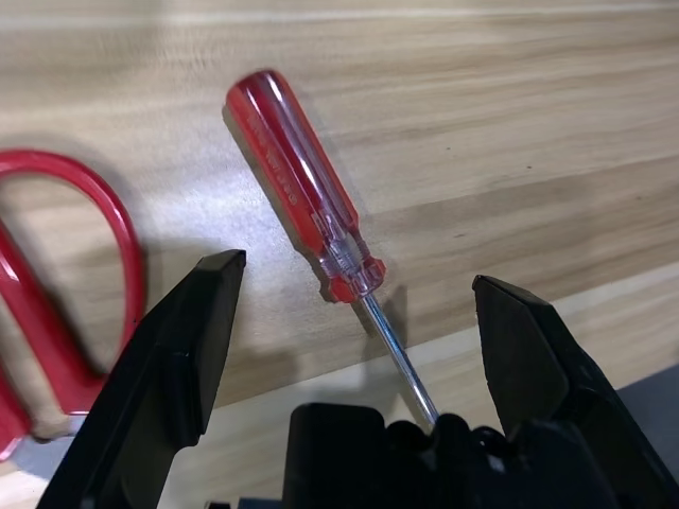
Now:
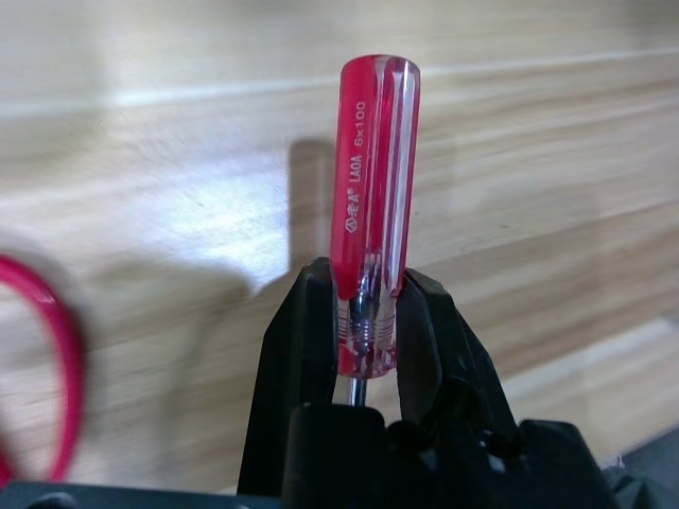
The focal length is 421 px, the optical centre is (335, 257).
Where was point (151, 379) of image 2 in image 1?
hidden
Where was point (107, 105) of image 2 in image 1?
[165, 23]
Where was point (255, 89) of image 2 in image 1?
[302, 18]
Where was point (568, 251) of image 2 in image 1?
[588, 195]
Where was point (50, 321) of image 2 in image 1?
[113, 224]
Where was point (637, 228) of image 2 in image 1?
[654, 177]
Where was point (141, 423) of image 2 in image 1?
hidden
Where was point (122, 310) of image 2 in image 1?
[177, 220]
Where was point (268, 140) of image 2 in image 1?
[314, 68]
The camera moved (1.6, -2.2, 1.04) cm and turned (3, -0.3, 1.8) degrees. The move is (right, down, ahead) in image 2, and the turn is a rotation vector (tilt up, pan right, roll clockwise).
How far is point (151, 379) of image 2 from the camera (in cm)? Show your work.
Same point in image 1: hidden, so can't triangulate
Estimated depth ≈ 14.6 cm
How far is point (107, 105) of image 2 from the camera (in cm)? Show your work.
Same point in image 1: (165, 23)
Lens distortion: small
Without the rotation = (165, 23) rotated by (-3, 0.3, -1.8) degrees = (165, 57)
Parallax in x = 165 − 107 = 58 px
Pixels from centre = 165 − 335 = -170 px
Depth = (focal length × move right − pixels from centre × move ahead) / parallax = (421 × 1.6 − (-170) × 1.04) / 58 = (673.6 − (-176.8)) / 58 = 850.4 / 58 = 14.7 cm
